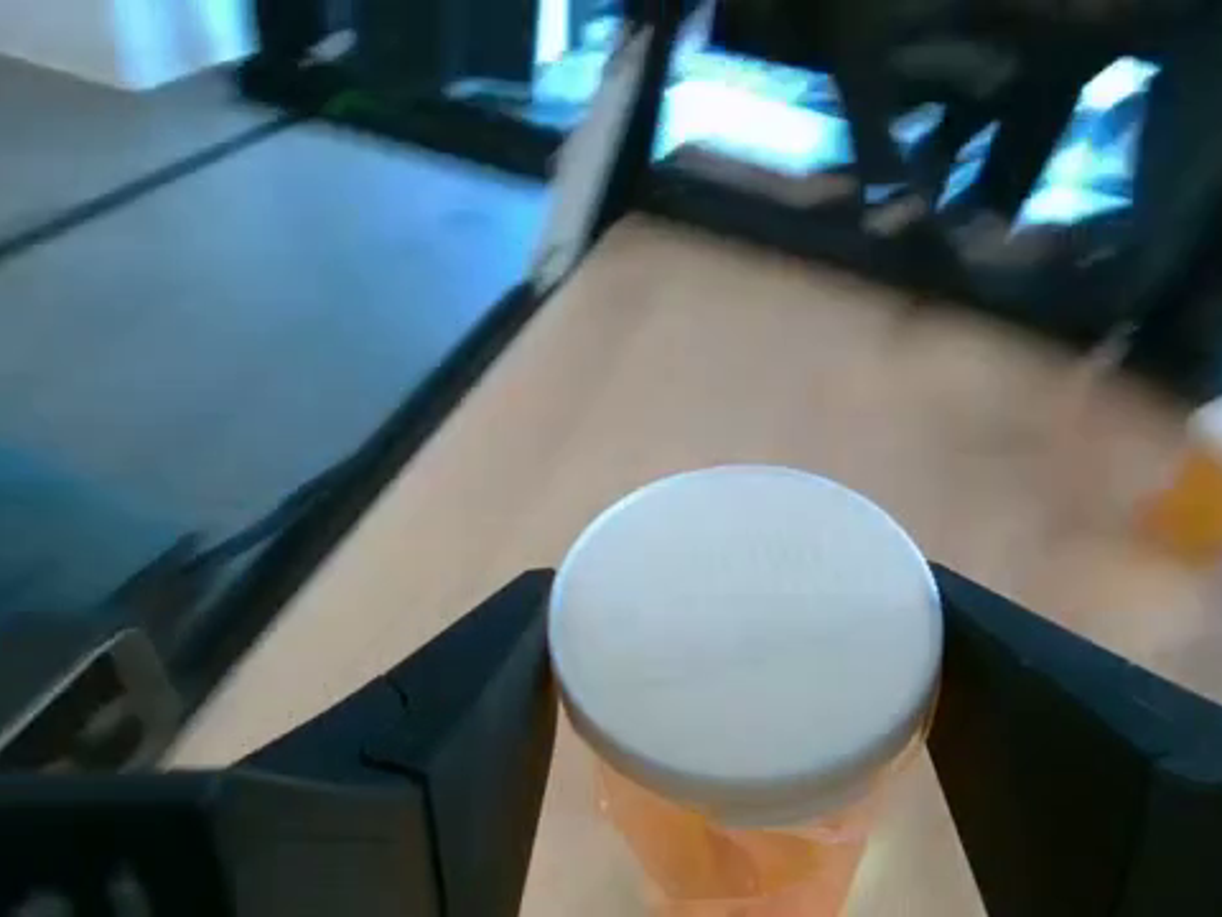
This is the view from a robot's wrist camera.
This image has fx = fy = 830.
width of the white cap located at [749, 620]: 4.3 centimeters.
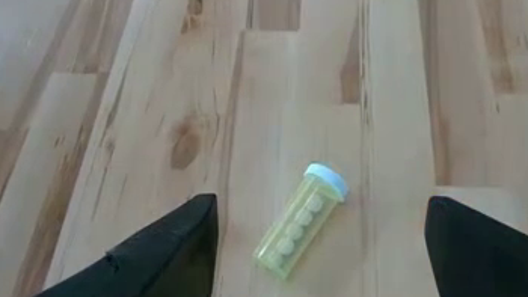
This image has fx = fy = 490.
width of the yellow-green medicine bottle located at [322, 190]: 2.2 centimeters.
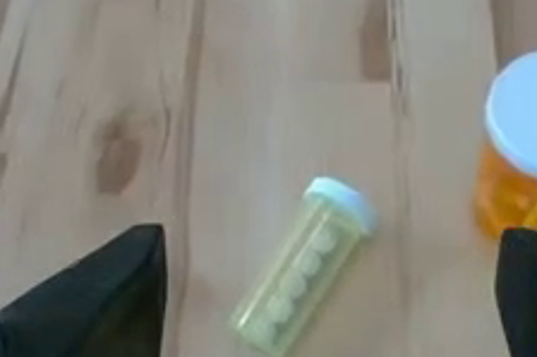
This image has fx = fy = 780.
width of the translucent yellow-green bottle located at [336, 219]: 2.4 centimeters.
